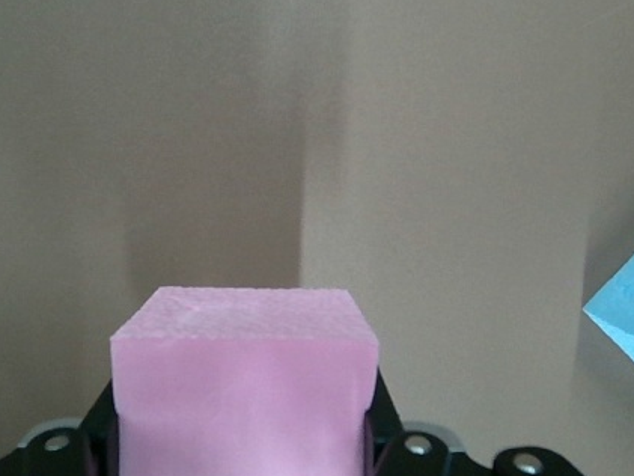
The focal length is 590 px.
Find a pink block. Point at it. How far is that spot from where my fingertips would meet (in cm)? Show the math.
Where the fingertips would meet: pixel (249, 410), depth ≈ 16.4 cm
Pink block: pixel (243, 386), depth ≈ 12.9 cm
Ahead = object depth − fingertip depth = 12.9 − 16.4 = -3.5 cm
Right of the fingertips ≈ 0.1 cm
Down from the fingertips ≈ -1.9 cm
Distance = √(ahead² + right² + down²) = √((-3.5)² + 0.1² + (-1.9)²) = 4.0 cm
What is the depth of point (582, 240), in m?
0.26
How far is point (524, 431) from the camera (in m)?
0.27
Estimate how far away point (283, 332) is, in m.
0.13
